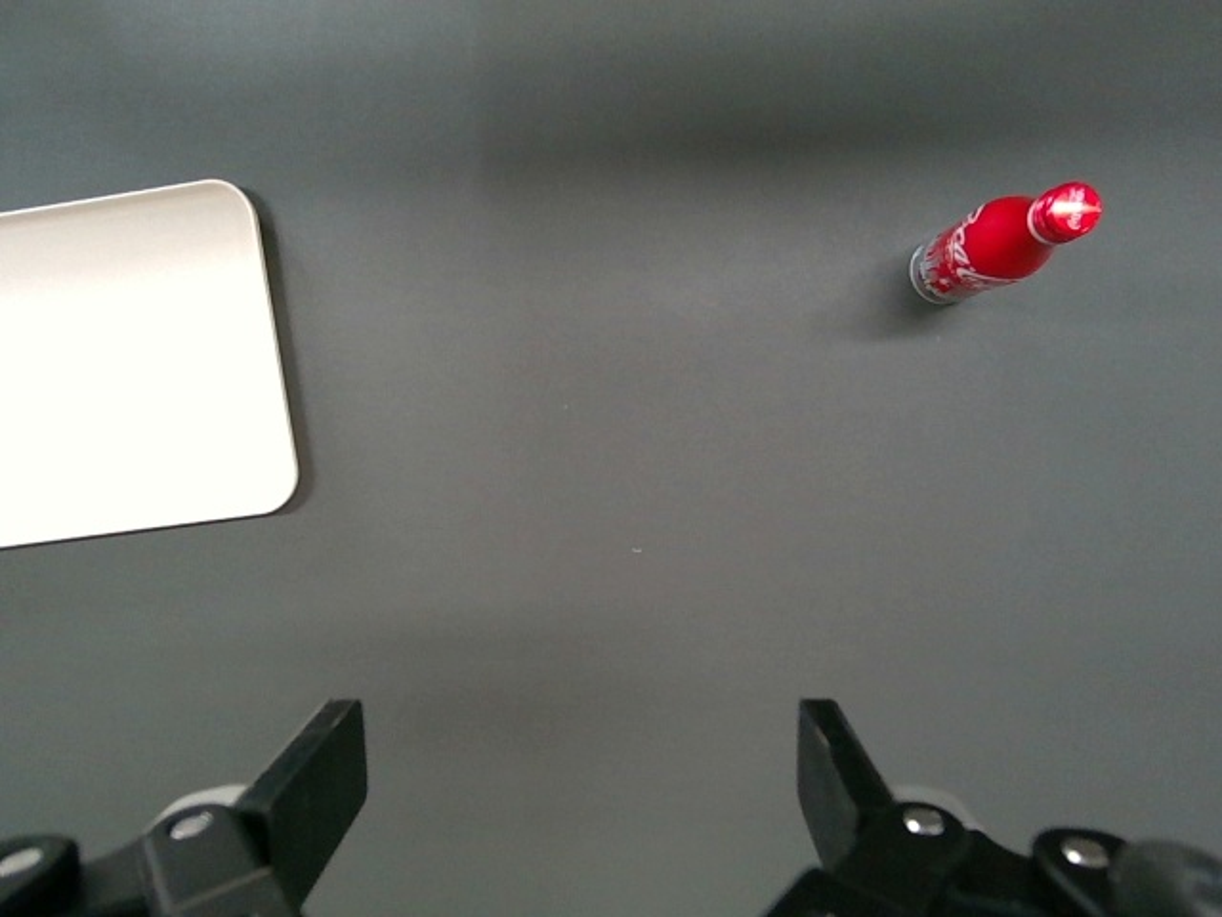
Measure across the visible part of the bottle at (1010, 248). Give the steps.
True size ~ 4.9 cm
Endpoints: (987, 202), (1024, 276)
Size in the image = sqrt((1024 - 987)**2 + (276 - 202)**2) = 83 px
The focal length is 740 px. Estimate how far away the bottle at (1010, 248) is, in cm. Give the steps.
Distance from the camera = focal length * true size / size in the image = 740 * 4.9 / 83 = 43.7 cm
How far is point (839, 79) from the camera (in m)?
0.55
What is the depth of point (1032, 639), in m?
0.57
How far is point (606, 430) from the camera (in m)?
0.58
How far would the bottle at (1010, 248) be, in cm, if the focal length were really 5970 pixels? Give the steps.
Distance from the camera = focal length * true size / size in the image = 5970 * 4.9 / 83 = 352.4 cm
